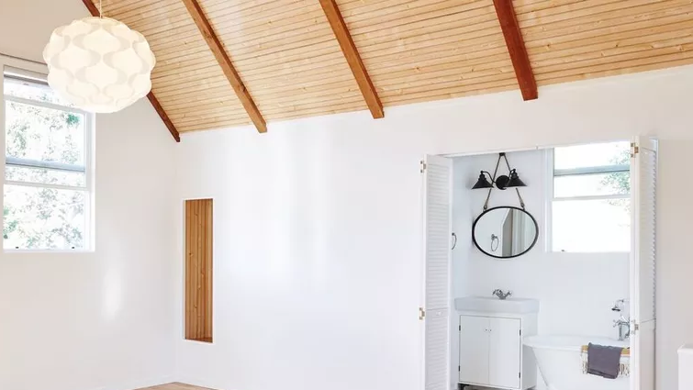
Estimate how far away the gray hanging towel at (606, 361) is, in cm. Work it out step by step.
Edges: (586, 360), (620, 360)
Actual size ≈ 27.8 cm
Apparent size = 620 − 586 = 34 px
Focal length ≈ 720 px
Depth = focal length × actual size / apparent size = 720 × 27.8 / 34 = 588.7 cm
